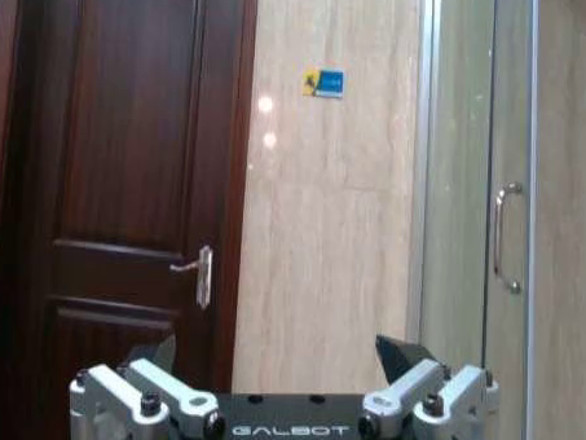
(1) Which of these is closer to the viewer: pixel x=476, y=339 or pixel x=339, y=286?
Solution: Looks like pixel x=476, y=339.
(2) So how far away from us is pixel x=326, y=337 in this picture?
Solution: 1197 millimetres from the camera.
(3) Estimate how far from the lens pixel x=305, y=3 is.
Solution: 1252 millimetres from the camera.
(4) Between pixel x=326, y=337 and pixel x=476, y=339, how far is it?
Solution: Looks like 389 millimetres.
